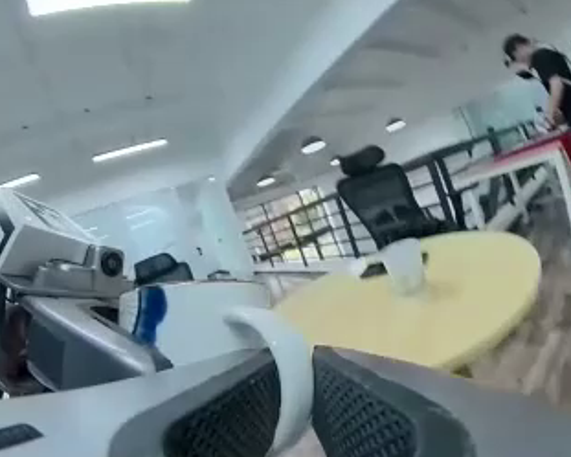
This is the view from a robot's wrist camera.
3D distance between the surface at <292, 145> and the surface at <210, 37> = 8.9 feet.
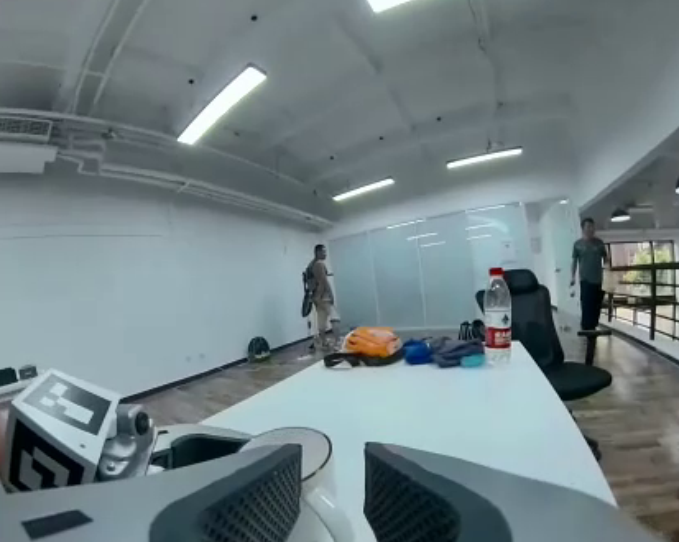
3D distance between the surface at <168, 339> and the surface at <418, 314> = 15.4 feet.
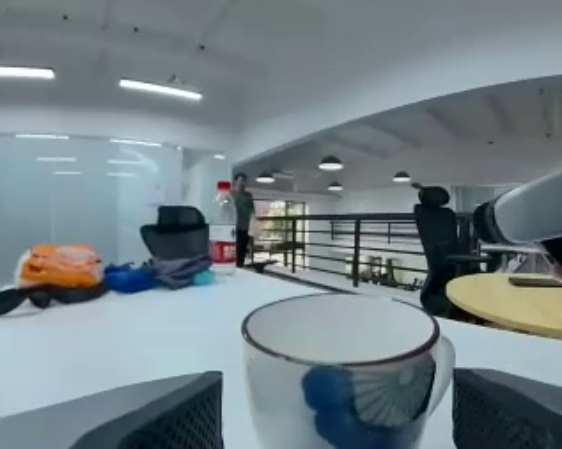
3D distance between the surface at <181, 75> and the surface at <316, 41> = 8.7 feet.
